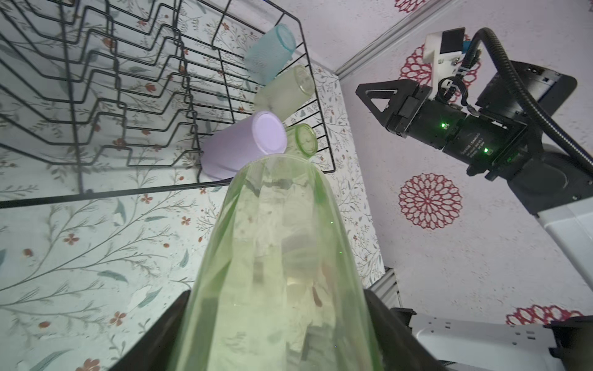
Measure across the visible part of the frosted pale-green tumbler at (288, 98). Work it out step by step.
True span ≈ 7.2 cm
Edge pixels: (273, 80), (297, 109)
Apparent span = √((297 − 273)² + (109 − 80)²) = 38 px
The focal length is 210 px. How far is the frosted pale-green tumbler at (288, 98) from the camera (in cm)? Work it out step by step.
Distance from the camera = focal length × true span ÷ apparent span = 210 × 7.2 ÷ 38 = 39.8 cm
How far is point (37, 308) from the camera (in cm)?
21.3
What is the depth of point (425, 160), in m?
0.674
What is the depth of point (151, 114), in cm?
32.9
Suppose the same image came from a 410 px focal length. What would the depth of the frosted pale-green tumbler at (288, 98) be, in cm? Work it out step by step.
Distance from the camera = focal length × true span ÷ apparent span = 410 × 7.2 ÷ 38 = 77.7 cm
